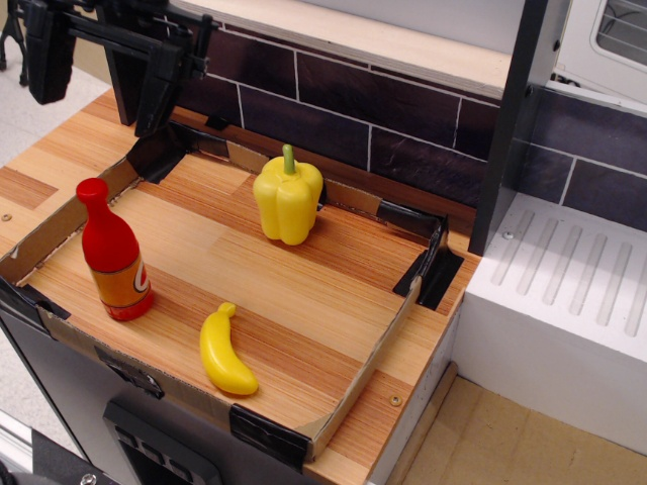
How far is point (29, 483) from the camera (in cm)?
25.4
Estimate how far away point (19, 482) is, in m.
0.254
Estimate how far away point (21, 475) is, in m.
0.256
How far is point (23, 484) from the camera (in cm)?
25.3
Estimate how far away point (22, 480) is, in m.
0.254
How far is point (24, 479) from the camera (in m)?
0.255
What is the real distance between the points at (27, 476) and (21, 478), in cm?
0.2
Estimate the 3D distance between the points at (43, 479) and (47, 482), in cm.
0.2
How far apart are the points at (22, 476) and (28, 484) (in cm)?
0.5
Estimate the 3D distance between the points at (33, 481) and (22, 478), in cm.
0.5
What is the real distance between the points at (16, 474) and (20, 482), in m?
0.004
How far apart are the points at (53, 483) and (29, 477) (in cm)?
1.1
